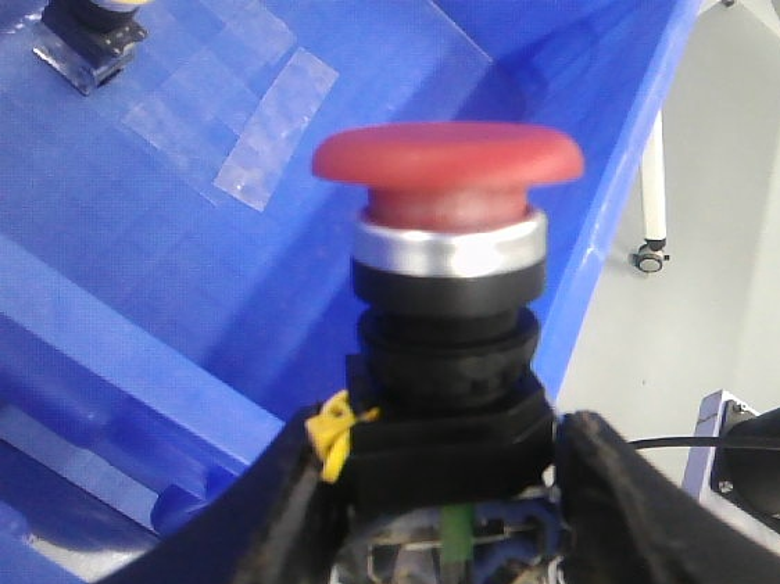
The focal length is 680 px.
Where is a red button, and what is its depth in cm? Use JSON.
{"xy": [436, 176], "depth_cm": 9.3}
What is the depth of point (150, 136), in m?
0.367
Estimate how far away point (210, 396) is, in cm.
17.4
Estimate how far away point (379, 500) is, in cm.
10.7
